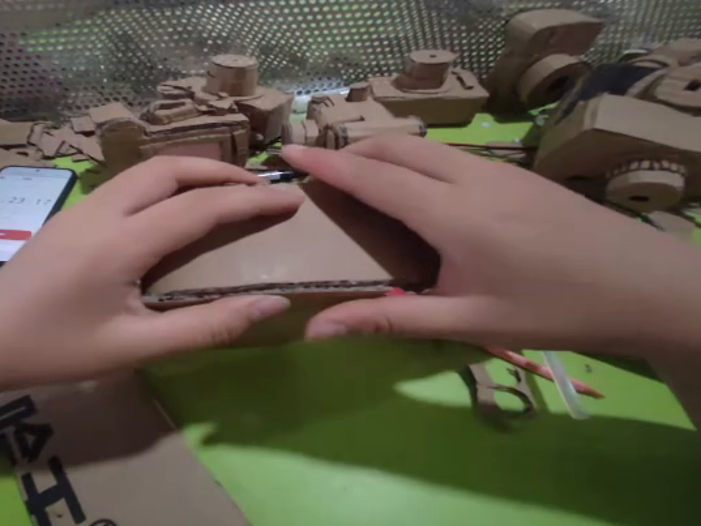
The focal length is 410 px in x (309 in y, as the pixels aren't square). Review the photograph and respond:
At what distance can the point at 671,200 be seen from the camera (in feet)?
1.466

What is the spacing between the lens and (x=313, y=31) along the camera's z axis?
0.702 meters

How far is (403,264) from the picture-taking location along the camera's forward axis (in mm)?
160

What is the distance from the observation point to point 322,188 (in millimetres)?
160

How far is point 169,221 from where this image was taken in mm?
116

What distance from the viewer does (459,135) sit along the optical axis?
559mm

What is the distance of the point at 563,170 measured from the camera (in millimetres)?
466

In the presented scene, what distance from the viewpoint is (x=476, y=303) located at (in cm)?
14.6

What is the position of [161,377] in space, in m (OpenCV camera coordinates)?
(-0.117, 0.098, 0.240)

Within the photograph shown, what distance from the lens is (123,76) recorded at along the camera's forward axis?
0.503m
